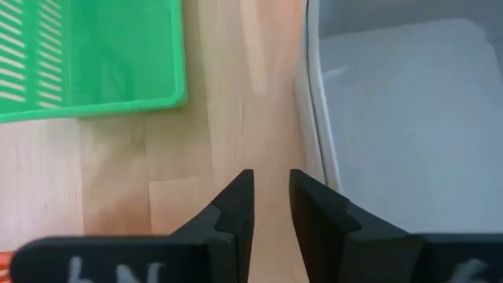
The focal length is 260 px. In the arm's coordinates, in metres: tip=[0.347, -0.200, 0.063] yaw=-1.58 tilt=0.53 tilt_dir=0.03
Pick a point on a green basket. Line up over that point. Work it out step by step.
Green basket: pixel (93, 57)
Spot straight below the gripper: (268, 186)
Gap right in the picture ≈ -0.132 m
Gap up in the picture ≈ 0.095 m
Picture right, in the arm's axes = (cos(yaw), sin(yaw)) = (cos(-1.58), sin(-1.58)) = (-0.009, -1.000)
Picture up, in the arm's axes = (-sin(yaw), cos(yaw)) = (1.000, -0.009)
Move = gap right * picture right + gap up * picture up = -0.132 * (-0.009, -1.000) + 0.095 * (1.000, -0.009) = (0.096, 0.131) m
Goal = tip + move = (0.347, -0.200) + (0.096, 0.131) = (0.443, -0.069) m
Length of the move = sqrt(0.096^2 + 0.131^2) = 0.162 m
Lined up before moving (within 0.02 m)? 0.162 >= 0.02, so no
